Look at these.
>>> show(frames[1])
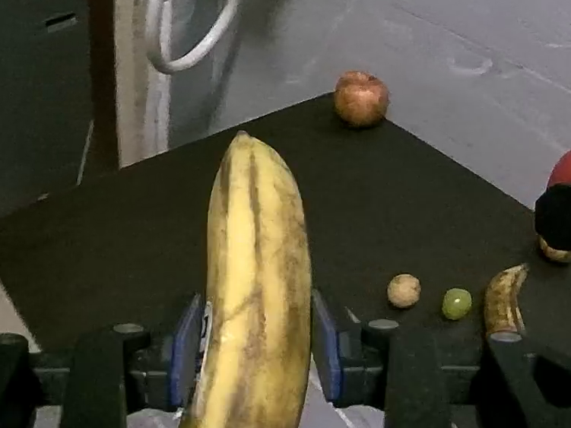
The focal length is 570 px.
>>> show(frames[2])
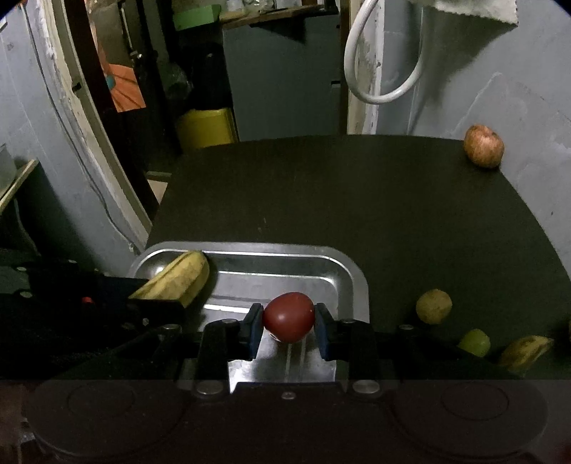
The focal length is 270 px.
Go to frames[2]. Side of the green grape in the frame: right.
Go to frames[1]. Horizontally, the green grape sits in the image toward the right.
